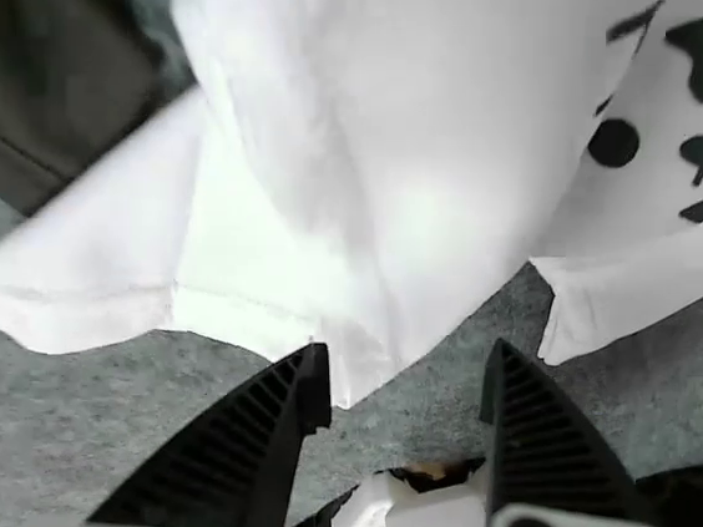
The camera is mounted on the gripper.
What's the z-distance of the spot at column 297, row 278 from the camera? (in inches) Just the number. 6.9
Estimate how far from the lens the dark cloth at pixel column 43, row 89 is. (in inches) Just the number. 5.1
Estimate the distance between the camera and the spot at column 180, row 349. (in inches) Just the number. 7.6
